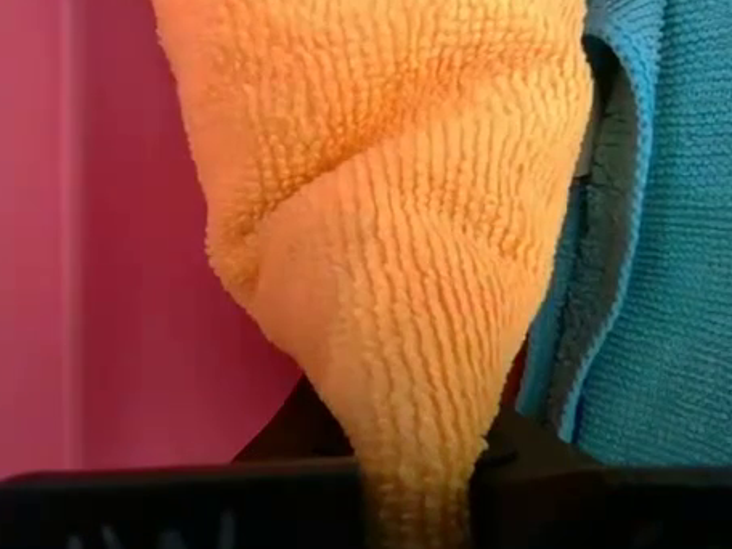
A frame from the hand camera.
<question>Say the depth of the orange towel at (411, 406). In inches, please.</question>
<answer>2.4 in</answer>
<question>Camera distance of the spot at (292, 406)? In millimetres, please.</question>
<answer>72 mm</answer>
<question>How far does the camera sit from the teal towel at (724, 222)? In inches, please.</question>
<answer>4.3 in</answer>
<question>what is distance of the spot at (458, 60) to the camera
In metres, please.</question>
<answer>0.071 m</answer>
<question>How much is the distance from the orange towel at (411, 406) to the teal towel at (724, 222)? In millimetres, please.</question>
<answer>87 mm</answer>
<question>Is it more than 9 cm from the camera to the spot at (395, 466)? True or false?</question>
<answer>false</answer>
